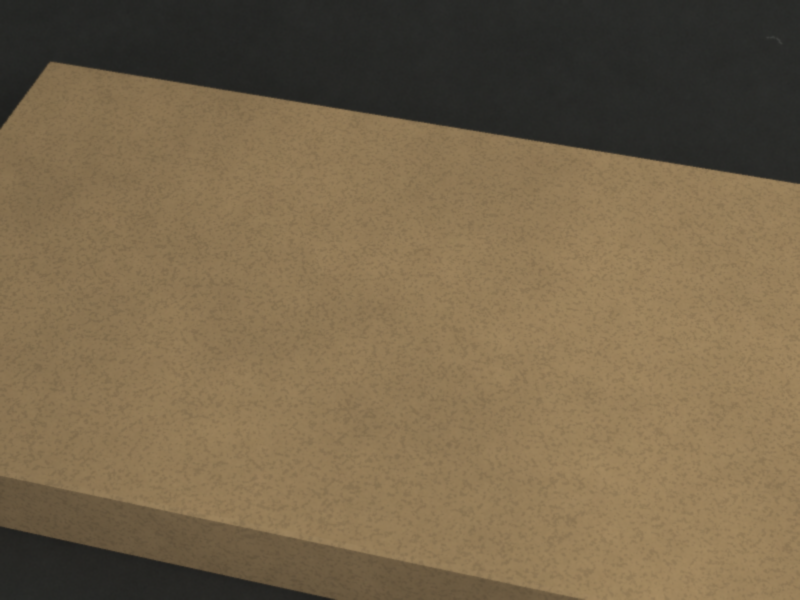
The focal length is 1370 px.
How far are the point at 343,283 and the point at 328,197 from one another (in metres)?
0.03

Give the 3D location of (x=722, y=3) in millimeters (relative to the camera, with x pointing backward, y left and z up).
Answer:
(-449, -106, 97)

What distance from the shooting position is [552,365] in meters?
0.30

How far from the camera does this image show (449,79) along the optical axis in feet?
1.36

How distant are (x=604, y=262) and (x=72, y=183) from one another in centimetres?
13.4

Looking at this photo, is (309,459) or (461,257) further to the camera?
(461,257)

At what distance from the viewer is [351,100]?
40.6 cm

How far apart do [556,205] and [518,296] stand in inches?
1.38

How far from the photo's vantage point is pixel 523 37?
432 millimetres

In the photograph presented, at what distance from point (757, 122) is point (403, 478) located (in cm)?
18.5

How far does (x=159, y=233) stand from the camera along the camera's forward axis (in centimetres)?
33.1

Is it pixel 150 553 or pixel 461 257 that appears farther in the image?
pixel 461 257

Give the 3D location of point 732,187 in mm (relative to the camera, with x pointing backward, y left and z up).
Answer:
(-350, -85, 29)

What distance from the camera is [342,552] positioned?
0.27 metres

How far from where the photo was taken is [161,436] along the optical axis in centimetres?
28.6

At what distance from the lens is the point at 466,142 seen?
14.17 inches

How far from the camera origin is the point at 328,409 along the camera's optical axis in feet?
0.96

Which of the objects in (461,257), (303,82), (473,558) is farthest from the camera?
(303,82)

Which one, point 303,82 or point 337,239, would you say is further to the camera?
point 303,82

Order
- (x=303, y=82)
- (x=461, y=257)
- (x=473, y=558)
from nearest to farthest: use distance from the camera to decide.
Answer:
1. (x=473, y=558)
2. (x=461, y=257)
3. (x=303, y=82)

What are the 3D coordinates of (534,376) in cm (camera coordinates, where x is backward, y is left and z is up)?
(-30.1, -3.0, -1.7)

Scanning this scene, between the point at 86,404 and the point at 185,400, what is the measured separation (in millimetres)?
21

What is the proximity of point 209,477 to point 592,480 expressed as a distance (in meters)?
0.08
